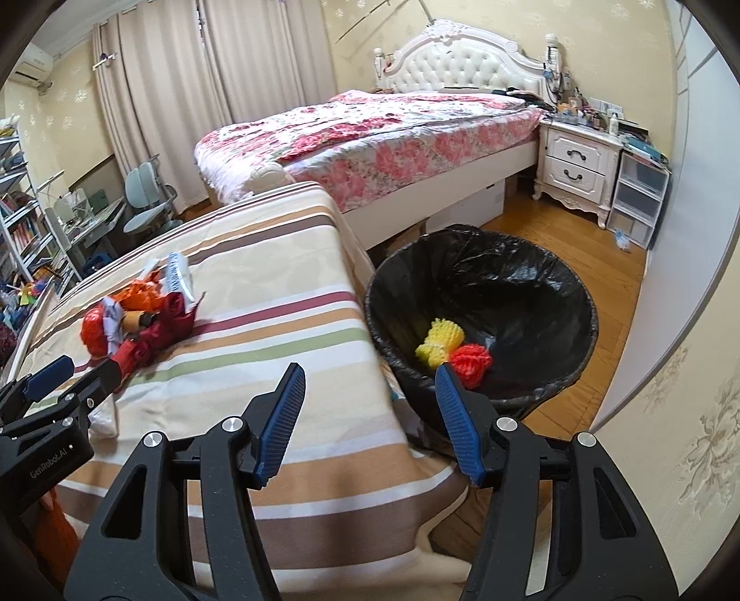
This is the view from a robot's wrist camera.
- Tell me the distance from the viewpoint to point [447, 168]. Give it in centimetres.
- 101.2 centimetres.
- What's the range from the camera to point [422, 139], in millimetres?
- 863 millimetres.
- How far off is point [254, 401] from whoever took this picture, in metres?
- 0.088 metres.
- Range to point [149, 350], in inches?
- 7.5 inches.
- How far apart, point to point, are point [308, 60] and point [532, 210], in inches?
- 110.2 inches.
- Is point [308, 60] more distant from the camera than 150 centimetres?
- Yes.
